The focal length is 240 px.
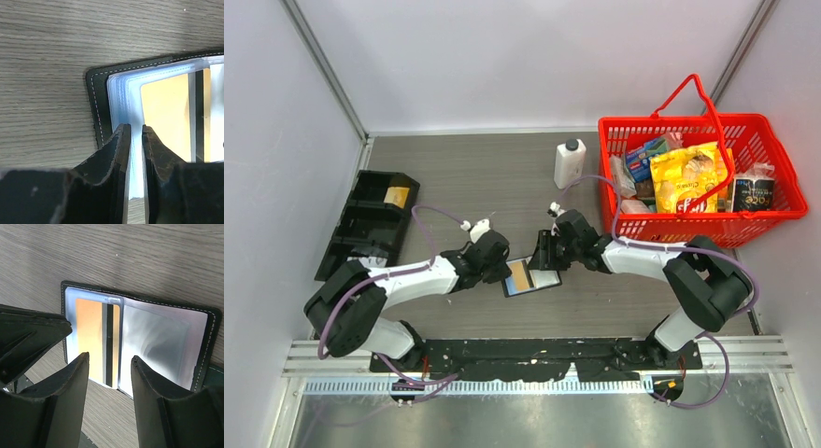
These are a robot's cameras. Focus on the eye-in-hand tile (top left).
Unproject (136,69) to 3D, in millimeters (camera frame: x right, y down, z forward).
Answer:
(16, -27, 149)

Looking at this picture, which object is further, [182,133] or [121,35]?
[182,133]

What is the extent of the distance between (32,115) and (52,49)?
0.039m

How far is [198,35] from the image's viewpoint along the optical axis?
0.155 m

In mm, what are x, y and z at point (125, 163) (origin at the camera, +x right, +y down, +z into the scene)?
(5, 20, 91)

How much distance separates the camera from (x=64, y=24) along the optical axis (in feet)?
0.421

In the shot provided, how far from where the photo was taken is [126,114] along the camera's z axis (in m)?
0.151

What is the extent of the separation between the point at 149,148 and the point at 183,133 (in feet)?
0.251

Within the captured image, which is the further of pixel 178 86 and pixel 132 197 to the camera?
pixel 132 197

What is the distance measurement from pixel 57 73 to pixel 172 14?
8.0 cm

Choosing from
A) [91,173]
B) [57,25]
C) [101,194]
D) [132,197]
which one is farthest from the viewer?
[132,197]

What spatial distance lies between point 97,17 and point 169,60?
0.180 feet

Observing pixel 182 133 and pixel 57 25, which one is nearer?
pixel 57 25

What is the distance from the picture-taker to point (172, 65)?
0.503ft

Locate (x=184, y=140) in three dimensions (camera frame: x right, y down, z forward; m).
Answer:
(0.055, 0.021, 0.173)

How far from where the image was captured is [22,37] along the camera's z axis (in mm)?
125

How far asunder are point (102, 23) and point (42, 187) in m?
0.117

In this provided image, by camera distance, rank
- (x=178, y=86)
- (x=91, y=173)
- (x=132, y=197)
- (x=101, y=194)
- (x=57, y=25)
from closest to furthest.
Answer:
(x=101, y=194)
(x=91, y=173)
(x=57, y=25)
(x=178, y=86)
(x=132, y=197)

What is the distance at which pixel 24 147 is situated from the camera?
0.483 feet

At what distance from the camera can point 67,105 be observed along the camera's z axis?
0.145 metres

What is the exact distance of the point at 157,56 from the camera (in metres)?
0.151

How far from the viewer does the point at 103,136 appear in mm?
156
